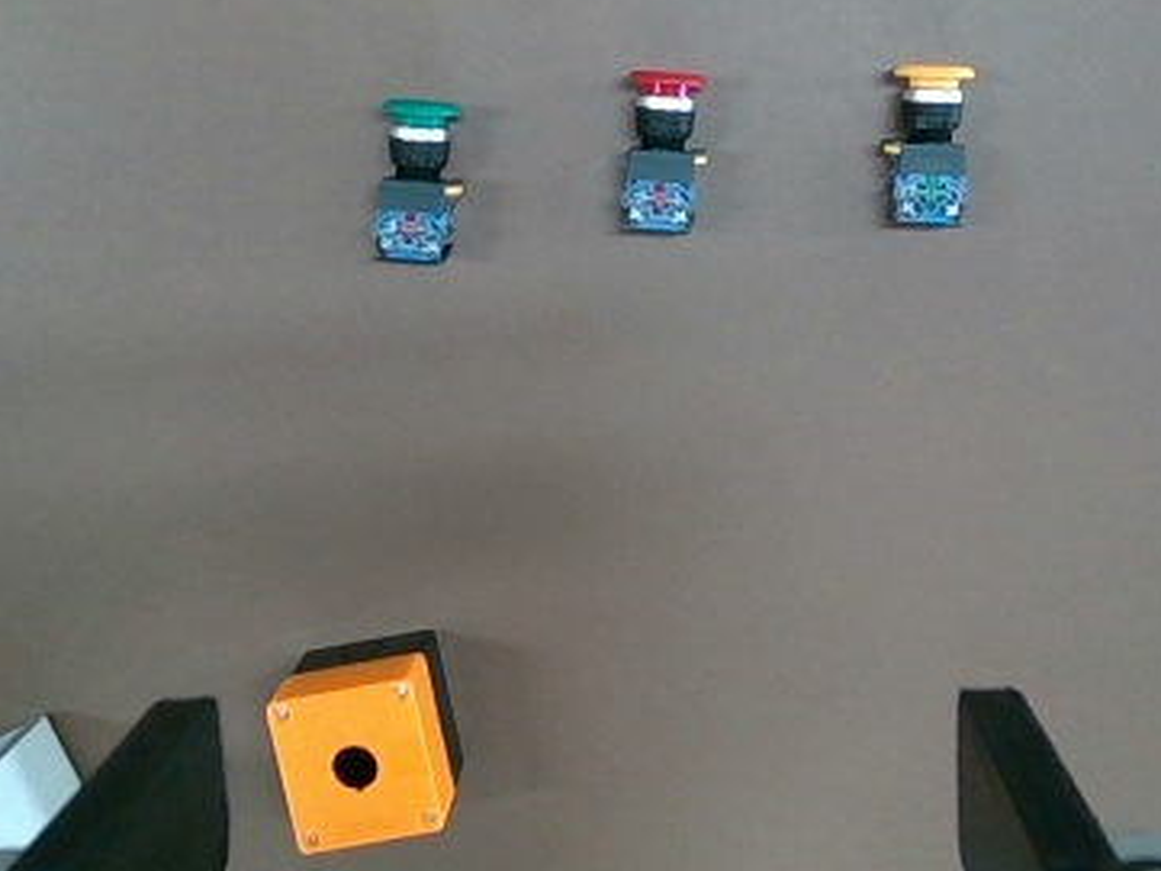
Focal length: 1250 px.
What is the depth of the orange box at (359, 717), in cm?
59.9
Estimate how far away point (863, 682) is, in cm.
65.5
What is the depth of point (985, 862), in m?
0.132
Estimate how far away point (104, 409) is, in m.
0.642
